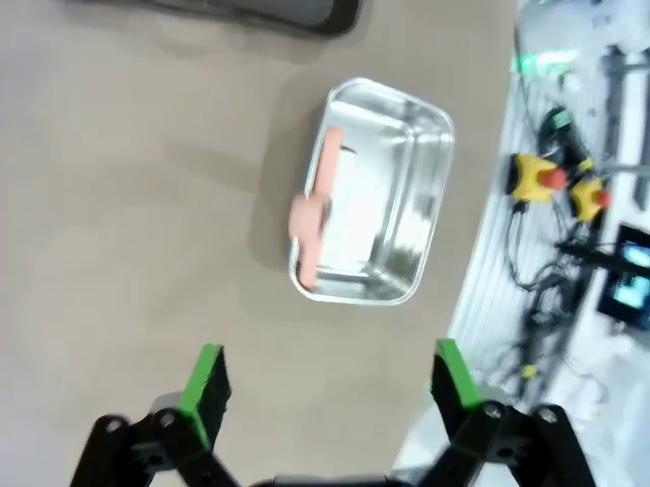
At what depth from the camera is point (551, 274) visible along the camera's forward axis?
2.364 ft

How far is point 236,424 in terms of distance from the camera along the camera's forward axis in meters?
0.372

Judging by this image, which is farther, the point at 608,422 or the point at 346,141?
the point at 608,422

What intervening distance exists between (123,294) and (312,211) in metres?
0.189

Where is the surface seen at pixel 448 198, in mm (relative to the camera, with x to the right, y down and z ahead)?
(140, -58, 397)

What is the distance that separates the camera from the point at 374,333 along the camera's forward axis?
0.406m

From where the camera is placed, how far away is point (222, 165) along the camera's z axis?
12.07 inches

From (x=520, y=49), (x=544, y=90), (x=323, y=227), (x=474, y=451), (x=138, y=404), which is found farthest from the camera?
(x=544, y=90)

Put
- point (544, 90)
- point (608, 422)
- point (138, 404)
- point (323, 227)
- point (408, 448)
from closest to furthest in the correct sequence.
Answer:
point (323, 227), point (138, 404), point (544, 90), point (408, 448), point (608, 422)

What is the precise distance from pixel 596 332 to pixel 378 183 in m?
0.901

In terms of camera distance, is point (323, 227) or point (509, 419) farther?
point (323, 227)

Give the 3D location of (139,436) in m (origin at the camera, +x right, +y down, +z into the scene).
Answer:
(-0.054, 0.055, 0.089)

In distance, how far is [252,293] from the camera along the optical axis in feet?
1.131

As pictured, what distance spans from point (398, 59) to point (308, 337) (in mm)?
302

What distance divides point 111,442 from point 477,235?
43.1 centimetres

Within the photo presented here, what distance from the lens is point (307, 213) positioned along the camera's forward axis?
27.7 centimetres

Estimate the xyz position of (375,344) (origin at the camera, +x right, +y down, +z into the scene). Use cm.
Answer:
(5.8, 10.9, 41.1)

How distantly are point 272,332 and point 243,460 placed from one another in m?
0.178

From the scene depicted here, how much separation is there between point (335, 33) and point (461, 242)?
274mm

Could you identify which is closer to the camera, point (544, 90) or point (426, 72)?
point (426, 72)

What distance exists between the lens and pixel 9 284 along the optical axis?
0.835 feet

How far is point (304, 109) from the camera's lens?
31.8 centimetres

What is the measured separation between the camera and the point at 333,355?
39.5 centimetres
